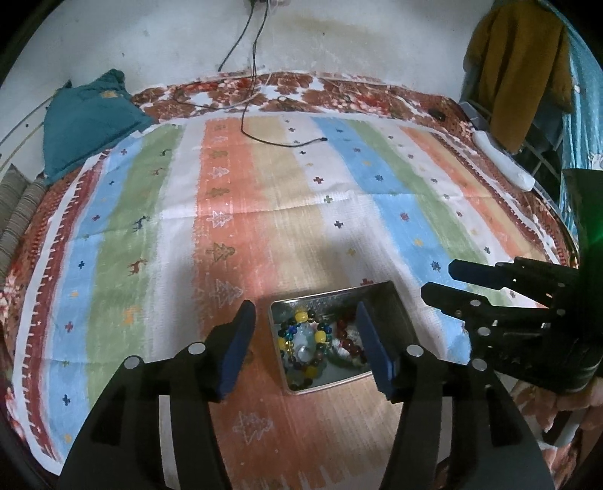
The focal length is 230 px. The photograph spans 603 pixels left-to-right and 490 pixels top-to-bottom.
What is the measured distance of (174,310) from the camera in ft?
0.813

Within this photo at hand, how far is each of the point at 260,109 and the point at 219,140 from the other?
0.805ft

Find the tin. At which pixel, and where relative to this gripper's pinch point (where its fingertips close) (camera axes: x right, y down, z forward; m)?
(392, 302), offset (0.099, 0.026, 0.117)

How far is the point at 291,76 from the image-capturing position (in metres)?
0.765

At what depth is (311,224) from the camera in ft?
1.228

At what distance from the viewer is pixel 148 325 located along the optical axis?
22.9 centimetres

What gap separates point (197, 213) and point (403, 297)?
1.133 ft

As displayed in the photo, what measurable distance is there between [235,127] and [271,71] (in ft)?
1.582

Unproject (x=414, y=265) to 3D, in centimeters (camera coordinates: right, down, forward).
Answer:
(17.7, 2.7, 34.7)

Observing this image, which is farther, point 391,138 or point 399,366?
point 391,138

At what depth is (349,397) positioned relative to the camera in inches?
8.59

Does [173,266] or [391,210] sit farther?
[391,210]

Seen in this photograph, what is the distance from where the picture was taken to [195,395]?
0.055 metres

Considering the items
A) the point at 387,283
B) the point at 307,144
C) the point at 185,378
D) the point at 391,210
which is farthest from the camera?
the point at 307,144

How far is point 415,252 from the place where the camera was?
0.365 meters

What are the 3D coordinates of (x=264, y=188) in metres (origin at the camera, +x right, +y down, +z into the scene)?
(-0.076, -0.112, 0.411)

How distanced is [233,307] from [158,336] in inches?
4.11

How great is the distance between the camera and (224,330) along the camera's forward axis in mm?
91
